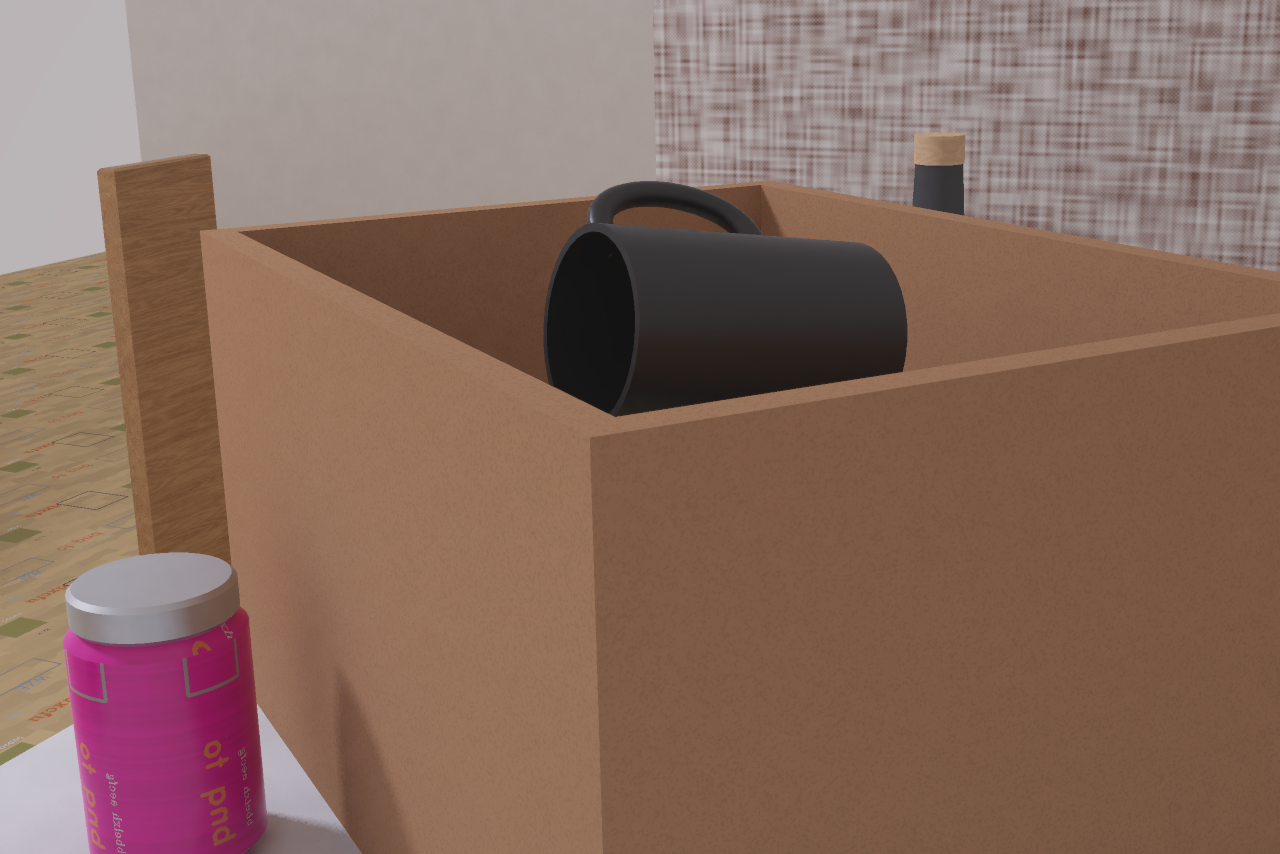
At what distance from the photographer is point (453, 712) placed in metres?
0.503

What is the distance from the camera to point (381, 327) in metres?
0.512

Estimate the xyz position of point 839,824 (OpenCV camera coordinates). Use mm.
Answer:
(55, 110, 447)

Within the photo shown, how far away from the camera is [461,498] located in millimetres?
468

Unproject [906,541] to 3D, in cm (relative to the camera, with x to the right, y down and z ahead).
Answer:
(7.2, 3.1, 43.5)

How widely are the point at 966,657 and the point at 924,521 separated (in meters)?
0.046

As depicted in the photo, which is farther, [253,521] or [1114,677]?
[253,521]

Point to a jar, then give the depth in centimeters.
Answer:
[165,707], 58.6 centimeters

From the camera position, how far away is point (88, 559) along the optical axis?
309.1 centimetres

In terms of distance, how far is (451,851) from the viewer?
0.525 metres

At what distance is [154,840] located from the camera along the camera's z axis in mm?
599

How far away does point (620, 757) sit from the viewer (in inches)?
16.06

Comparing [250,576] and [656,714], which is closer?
[656,714]

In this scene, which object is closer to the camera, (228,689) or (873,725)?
(873,725)

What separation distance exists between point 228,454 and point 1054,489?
0.416 m

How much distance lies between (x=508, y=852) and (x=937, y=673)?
13.6cm

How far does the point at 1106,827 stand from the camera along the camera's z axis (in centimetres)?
49.9
